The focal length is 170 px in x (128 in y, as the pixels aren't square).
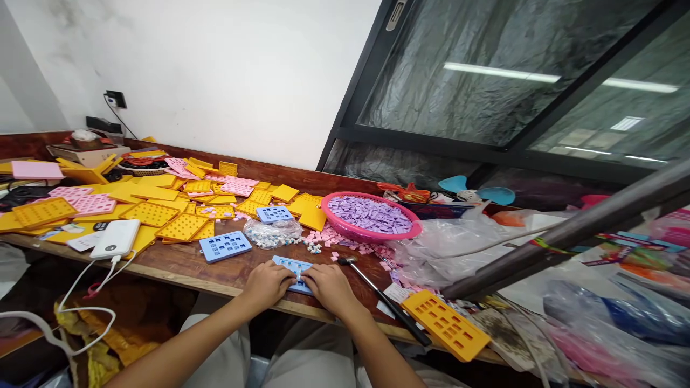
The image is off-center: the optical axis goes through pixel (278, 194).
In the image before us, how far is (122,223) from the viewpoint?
49.9 cm

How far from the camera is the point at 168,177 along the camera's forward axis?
2.642 feet

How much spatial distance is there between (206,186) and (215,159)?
24.2 centimetres

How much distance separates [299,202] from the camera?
2.617 ft

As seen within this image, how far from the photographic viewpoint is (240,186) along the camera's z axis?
85.1 cm

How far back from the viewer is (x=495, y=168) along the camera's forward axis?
2.661ft

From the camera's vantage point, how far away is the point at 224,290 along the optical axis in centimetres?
39.1

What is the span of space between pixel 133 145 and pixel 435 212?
159.5 centimetres

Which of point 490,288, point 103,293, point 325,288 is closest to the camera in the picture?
point 325,288

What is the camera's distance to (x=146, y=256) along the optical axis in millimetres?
461

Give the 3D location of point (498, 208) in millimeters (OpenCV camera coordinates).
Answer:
(1206, 103, 936)

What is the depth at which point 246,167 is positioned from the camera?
0.94 metres

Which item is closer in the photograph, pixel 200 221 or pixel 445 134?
pixel 200 221

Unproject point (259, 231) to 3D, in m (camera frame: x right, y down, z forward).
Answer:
(-0.063, 0.162, 0.568)

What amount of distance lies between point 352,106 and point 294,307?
94.2 centimetres

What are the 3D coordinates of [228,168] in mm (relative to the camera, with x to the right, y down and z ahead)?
(-281, -196, 960)

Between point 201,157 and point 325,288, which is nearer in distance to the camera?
point 325,288

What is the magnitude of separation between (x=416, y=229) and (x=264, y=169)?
716 millimetres

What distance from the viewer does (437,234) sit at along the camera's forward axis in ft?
1.55

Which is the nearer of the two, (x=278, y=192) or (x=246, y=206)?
(x=246, y=206)

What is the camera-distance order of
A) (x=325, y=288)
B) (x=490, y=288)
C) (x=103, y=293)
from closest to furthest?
(x=325, y=288)
(x=490, y=288)
(x=103, y=293)

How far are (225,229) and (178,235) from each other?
0.482 feet

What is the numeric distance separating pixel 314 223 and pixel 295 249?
0.562 feet
